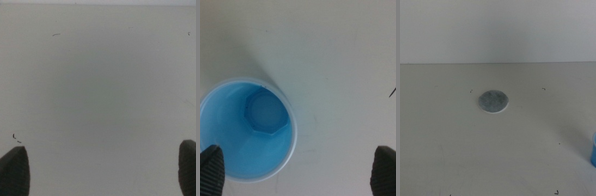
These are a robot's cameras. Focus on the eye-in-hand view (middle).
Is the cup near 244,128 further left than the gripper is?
yes
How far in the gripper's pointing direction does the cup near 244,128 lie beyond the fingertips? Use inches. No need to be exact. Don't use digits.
four inches
